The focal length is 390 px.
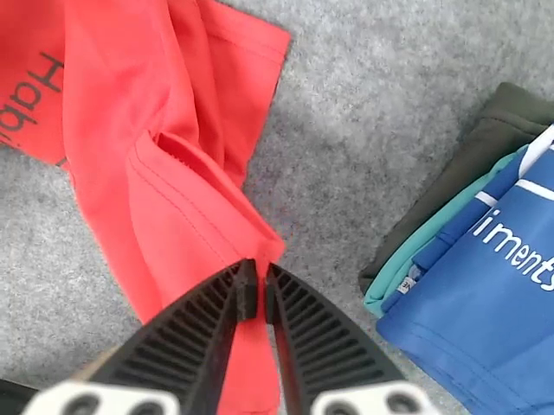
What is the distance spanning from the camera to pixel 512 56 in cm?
24.3

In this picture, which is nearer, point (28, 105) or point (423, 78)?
point (28, 105)

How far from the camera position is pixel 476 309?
22.0 centimetres

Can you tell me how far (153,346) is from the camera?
9.0 centimetres

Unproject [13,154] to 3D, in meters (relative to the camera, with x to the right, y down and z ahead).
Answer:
(-0.162, -0.032, 0.233)

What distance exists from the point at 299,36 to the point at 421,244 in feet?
0.47

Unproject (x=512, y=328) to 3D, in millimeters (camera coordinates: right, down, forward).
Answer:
(129, 68, 222)

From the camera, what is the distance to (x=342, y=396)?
74 mm

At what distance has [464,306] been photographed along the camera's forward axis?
0.22 metres

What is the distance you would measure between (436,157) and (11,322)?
11.76 inches

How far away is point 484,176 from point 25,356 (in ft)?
1.05

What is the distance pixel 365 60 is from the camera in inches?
9.31

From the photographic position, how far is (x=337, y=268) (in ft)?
0.87

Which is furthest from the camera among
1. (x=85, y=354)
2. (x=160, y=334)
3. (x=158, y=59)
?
(x=85, y=354)

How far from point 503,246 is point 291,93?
14.7cm

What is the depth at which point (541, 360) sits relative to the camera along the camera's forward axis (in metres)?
0.23

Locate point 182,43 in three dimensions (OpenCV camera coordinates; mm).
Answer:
(-55, -88, 210)

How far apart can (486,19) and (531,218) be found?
0.408 feet

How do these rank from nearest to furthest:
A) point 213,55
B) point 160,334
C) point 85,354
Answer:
point 160,334 < point 213,55 < point 85,354

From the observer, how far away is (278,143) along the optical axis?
0.800 ft

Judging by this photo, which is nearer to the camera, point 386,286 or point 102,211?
point 102,211

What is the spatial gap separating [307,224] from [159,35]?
5.46 inches
